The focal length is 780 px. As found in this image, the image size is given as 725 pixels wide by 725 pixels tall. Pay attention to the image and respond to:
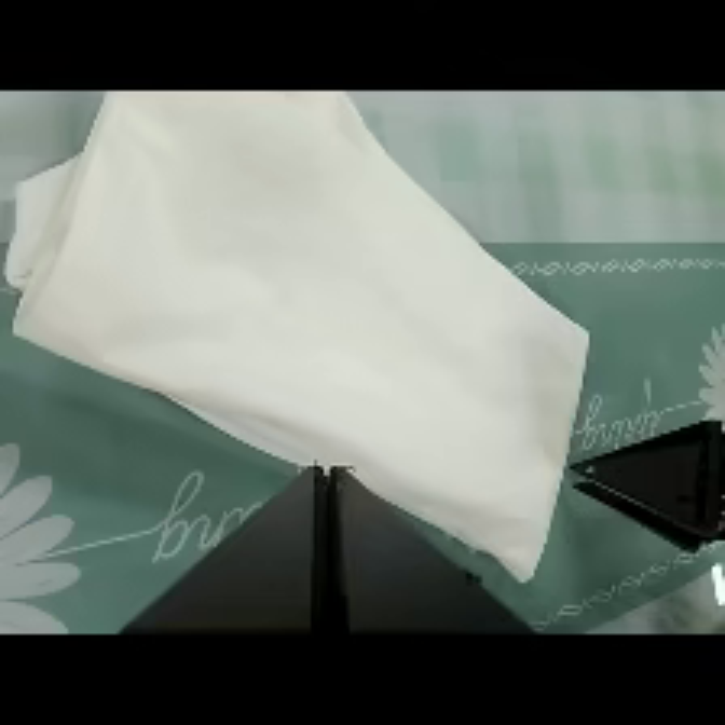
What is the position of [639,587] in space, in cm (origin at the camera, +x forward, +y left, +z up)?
(55.6, -21.5, -15.2)

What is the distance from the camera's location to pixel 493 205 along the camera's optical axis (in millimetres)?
510

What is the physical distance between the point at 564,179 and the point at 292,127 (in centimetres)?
23.1

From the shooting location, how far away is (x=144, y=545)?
343 mm

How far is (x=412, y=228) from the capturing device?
465 millimetres

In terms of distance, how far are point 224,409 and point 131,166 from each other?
12.2 centimetres

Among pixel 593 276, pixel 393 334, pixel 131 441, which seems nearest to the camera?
pixel 131 441

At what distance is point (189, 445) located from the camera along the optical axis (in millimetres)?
362

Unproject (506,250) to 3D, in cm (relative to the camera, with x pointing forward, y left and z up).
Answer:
(51.3, -11.1, 8.2)

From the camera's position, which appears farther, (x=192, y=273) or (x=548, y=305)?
(x=548, y=305)

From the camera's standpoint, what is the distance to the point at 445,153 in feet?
1.60

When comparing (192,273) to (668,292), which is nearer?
(192,273)

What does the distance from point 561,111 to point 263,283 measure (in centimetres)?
29.9

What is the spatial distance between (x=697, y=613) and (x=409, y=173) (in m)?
0.41

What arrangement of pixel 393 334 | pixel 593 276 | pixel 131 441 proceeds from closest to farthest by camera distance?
pixel 131 441 < pixel 393 334 < pixel 593 276

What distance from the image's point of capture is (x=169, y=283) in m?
0.37

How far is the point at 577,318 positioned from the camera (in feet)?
1.80

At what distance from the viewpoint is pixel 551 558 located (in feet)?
1.65

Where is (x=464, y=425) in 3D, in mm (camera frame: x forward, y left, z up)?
(471, -76, -31)

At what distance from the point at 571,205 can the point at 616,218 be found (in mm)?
54

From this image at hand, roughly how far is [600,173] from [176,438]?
0.40 meters

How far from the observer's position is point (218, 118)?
396 mm

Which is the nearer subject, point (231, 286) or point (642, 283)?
point (231, 286)
